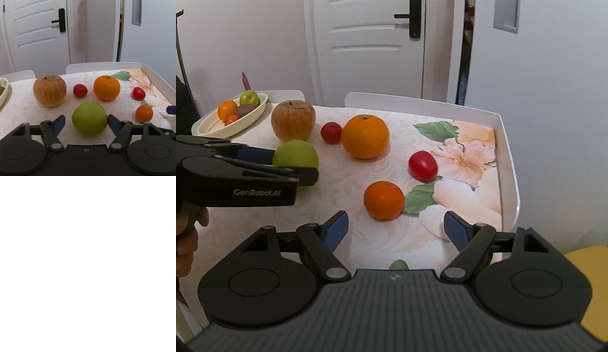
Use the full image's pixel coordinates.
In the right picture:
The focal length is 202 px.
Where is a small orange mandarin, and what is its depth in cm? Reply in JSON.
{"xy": [384, 199], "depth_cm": 16.9}
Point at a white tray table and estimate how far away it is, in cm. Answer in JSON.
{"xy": [509, 168], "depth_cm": 18.7}
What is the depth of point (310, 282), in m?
0.050
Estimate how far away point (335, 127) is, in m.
0.272
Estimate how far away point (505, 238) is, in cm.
8.2
